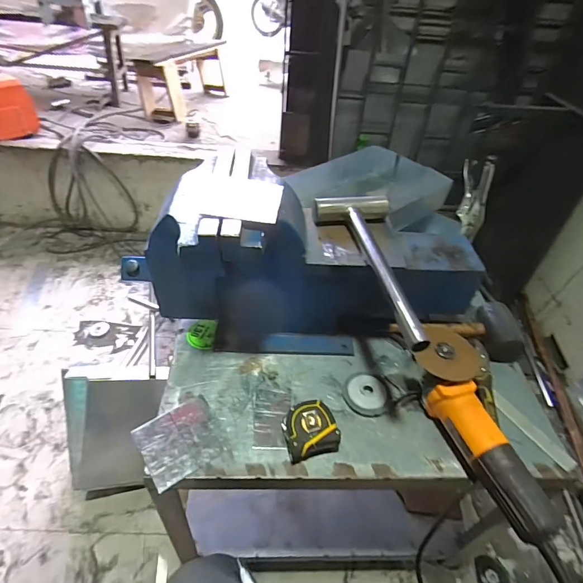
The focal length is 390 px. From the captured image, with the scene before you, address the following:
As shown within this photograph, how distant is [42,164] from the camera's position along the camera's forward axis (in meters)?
1.572

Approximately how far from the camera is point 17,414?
1110 millimetres

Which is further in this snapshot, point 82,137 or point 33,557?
point 82,137

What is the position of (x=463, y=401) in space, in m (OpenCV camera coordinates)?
(0.245, 0.156, 0.556)

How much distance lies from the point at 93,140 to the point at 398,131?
4.009 ft

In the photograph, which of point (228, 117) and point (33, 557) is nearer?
point (33, 557)

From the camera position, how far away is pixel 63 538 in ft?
2.957

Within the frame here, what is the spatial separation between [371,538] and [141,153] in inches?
56.96

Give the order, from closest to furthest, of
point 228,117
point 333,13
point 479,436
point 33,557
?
1. point 479,436
2. point 33,557
3. point 333,13
4. point 228,117

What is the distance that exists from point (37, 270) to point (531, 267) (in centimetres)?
191.3

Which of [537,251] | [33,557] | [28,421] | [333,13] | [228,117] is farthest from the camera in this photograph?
[228,117]

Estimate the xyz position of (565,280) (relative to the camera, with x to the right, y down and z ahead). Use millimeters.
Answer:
(933, -37, 1331)

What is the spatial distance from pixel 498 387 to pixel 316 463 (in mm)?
361

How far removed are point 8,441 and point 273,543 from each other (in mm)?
776

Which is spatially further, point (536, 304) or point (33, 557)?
point (536, 304)

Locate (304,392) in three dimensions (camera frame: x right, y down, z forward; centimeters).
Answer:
(2.1, 16.1, 62.0)

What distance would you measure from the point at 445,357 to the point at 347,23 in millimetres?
1151

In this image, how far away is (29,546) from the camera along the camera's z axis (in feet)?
2.903

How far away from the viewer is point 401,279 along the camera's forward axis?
654mm

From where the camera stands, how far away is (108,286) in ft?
4.965

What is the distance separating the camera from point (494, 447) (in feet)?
1.674

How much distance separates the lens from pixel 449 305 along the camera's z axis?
67.5 cm

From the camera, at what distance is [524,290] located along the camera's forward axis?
5.054 ft
